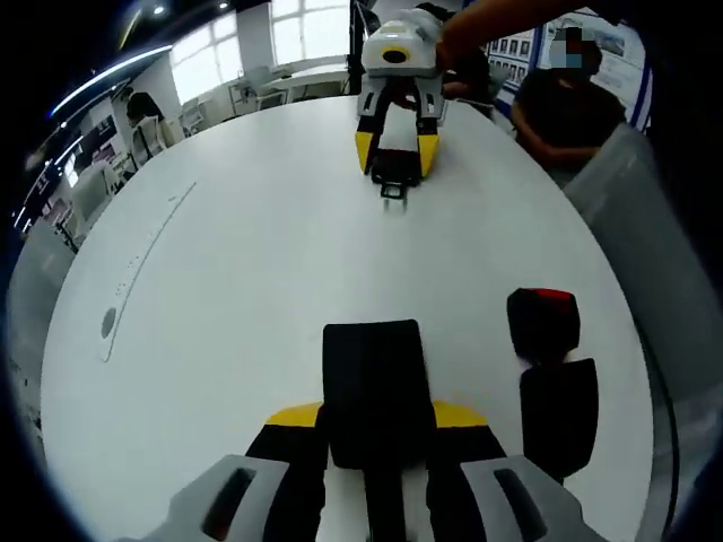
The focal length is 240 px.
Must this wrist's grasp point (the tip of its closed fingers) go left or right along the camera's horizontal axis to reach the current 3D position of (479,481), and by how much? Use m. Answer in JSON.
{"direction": "right", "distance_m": 0.025}

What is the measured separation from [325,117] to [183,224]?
34.2 cm

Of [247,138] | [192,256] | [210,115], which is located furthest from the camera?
[210,115]

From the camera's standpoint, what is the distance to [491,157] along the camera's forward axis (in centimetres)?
28.9

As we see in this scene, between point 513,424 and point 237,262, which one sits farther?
point 237,262

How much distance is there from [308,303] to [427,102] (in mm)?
241

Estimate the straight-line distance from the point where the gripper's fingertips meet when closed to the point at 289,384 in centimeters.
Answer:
5.9

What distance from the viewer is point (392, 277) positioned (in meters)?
0.17

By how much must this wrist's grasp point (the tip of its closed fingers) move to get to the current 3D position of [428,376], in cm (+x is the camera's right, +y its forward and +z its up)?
(3.0, 2.1, 0.5)

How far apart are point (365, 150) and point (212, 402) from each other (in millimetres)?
272

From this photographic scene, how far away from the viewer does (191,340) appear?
0.15 meters

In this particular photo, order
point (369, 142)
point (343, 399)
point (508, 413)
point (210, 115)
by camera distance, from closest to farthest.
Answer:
point (343, 399) < point (508, 413) < point (369, 142) < point (210, 115)

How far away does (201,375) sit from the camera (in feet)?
0.44

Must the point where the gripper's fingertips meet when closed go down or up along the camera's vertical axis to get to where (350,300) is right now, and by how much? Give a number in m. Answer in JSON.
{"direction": "up", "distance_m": 0.050}

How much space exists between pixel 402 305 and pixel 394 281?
2.0 cm

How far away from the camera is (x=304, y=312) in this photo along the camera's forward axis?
0.528 ft

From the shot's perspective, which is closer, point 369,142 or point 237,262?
point 237,262

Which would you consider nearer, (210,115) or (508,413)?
(508,413)

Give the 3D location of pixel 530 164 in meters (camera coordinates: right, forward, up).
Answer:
(0.258, 0.292, 0.205)

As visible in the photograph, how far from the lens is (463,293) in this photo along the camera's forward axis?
0.17m

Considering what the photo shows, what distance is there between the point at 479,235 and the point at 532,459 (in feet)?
0.60

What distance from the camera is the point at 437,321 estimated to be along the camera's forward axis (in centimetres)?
15.5

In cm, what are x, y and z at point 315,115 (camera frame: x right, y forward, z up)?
(-12.3, 40.4, 37.1)

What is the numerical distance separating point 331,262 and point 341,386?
0.348 ft

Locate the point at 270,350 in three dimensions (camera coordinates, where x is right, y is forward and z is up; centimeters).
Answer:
(-6.9, 14.6, -4.2)

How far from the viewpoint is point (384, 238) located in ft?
0.64

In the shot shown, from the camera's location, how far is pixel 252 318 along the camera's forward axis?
15.8 cm
